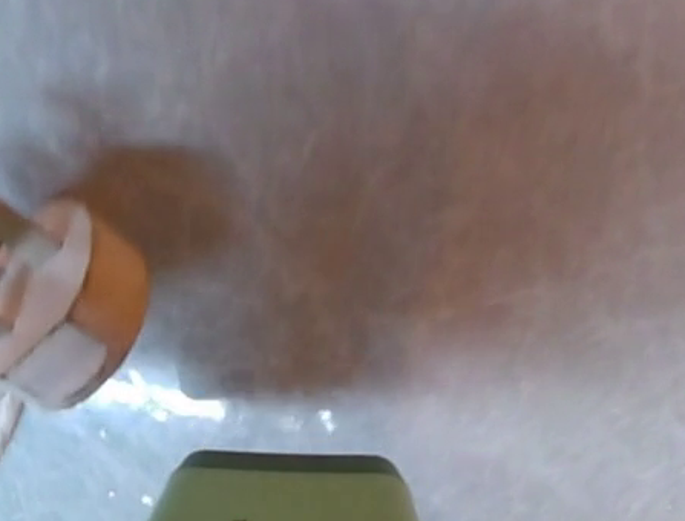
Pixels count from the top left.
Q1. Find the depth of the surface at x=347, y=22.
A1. approx. 125 millimeters

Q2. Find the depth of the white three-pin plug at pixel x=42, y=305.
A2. approx. 98 millimeters

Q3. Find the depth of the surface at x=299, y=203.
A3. approx. 133 millimeters

